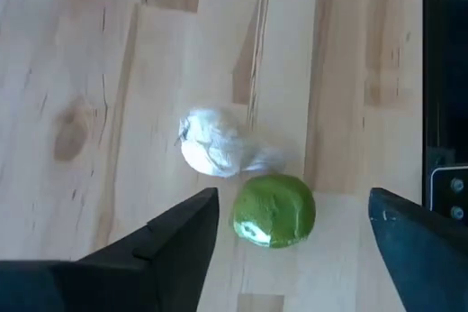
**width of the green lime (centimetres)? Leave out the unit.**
4.7

